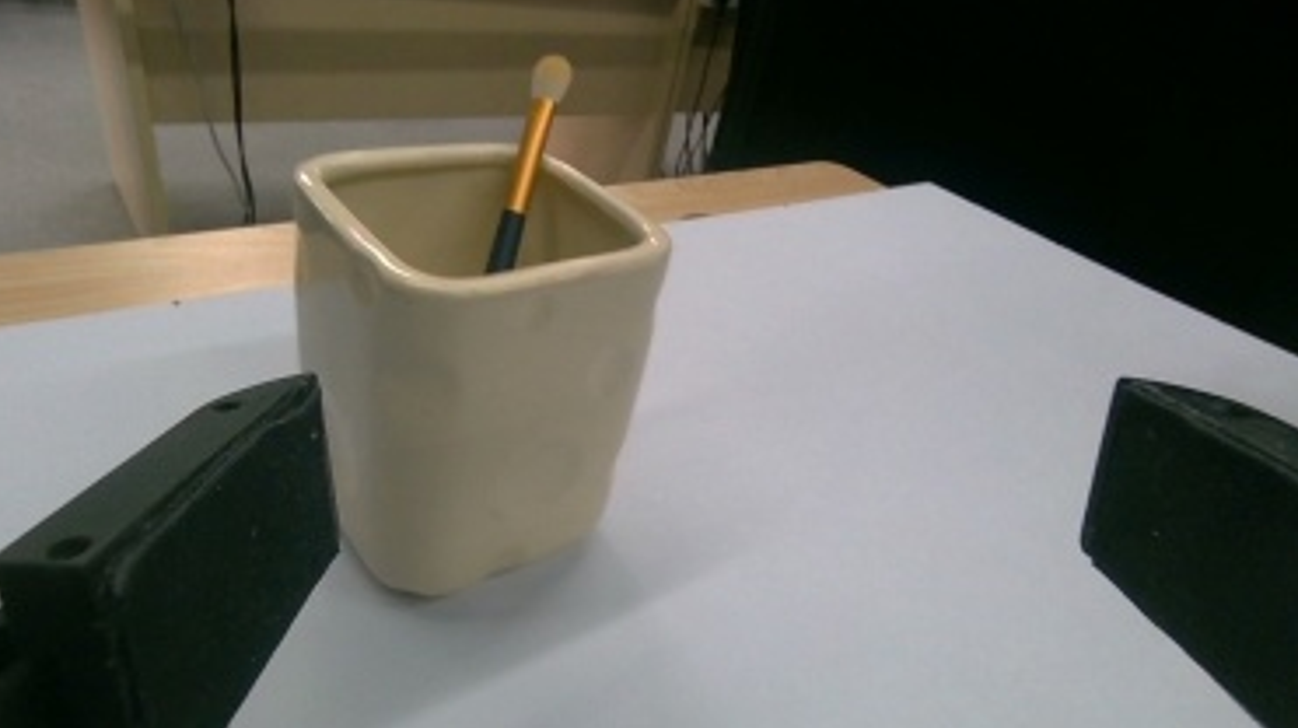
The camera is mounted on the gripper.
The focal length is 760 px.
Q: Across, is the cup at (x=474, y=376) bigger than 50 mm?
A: yes
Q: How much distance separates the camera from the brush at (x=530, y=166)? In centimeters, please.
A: The camera is 23.4 cm from the brush at (x=530, y=166).
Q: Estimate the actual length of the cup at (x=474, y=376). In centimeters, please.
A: About 13.0 cm, I think.
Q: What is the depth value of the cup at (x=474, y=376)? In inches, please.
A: That's 6.9 in.
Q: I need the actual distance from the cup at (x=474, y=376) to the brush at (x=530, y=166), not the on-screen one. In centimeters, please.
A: ~8.8 cm
